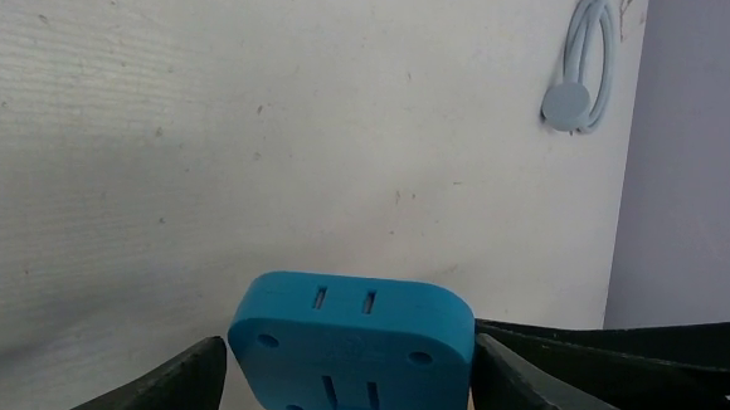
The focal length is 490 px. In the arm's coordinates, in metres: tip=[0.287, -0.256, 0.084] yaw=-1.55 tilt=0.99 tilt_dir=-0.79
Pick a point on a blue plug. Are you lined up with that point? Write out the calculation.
Blue plug: at (351, 352)
Going straight down, the gripper lands at: (347, 342)
Error right in the image ≈ -0.016 m
Error up in the image ≈ 0.007 m, after correcting for the viewing angle (in raw pixels, the point is below the landing spot)
Image right, in the arm's axes = (cos(yaw), sin(yaw)) = (cos(-1.55), sin(-1.55)) = (0.021, -1.000)
Image up, in the arm's axes = (-sin(yaw), cos(yaw)) = (1.000, 0.021)
Move = error right × image right + error up × image up = -0.016 × (0.021, -1.000) + 0.007 × (1.000, 0.021) = (0.007, 0.016) m
Goal = tip + move = (0.287, -0.256) + (0.007, 0.016) = (0.294, -0.240) m
Length of the move = √(0.007² + 0.016²) = 0.017 m
Lined up (within 0.02 m)? 0.017 < 0.02, so yes
